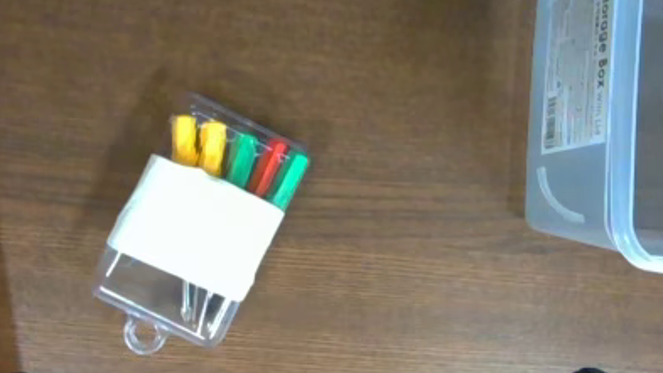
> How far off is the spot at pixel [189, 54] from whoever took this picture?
289 mm
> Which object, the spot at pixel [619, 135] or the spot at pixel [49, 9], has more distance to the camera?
The spot at pixel [49, 9]
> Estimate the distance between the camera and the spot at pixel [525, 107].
314 mm
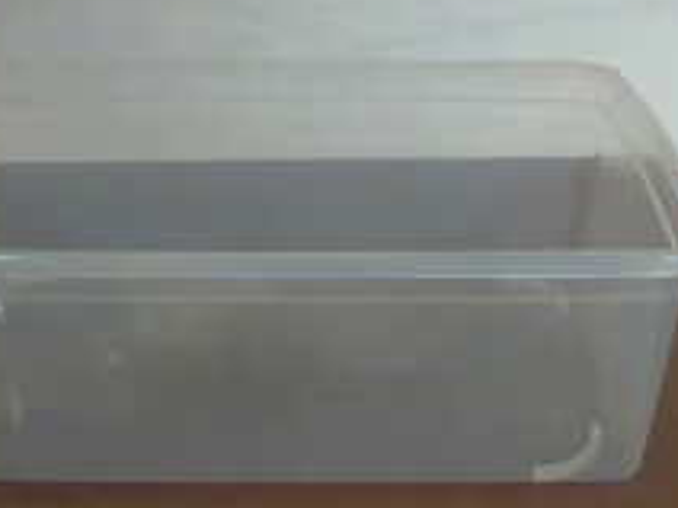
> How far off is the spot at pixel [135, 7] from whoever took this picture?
601 mm
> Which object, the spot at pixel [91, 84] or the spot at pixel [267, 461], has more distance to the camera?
The spot at pixel [91, 84]
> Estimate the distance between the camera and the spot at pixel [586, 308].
318 mm
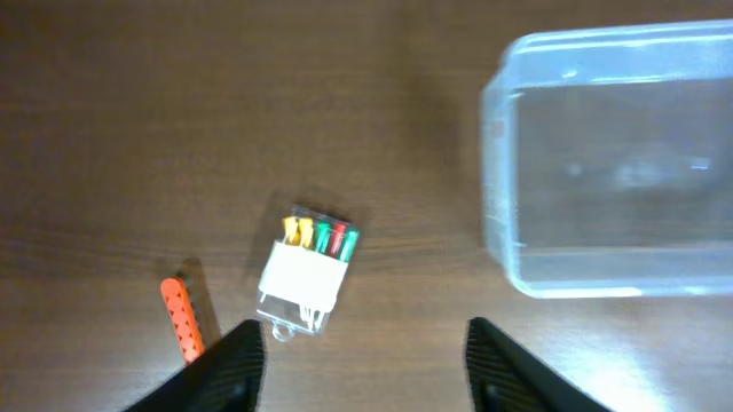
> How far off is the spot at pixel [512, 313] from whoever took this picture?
365 mm
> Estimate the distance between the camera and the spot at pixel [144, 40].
358 mm
